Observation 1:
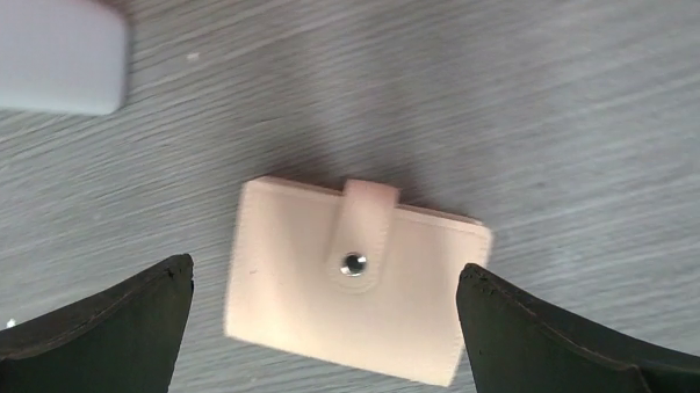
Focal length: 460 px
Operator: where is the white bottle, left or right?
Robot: Left
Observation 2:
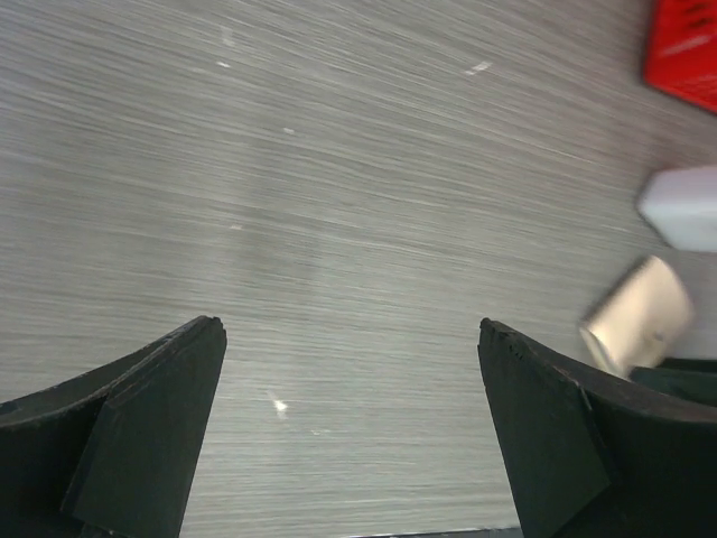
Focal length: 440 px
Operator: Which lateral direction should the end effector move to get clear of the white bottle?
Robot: Left
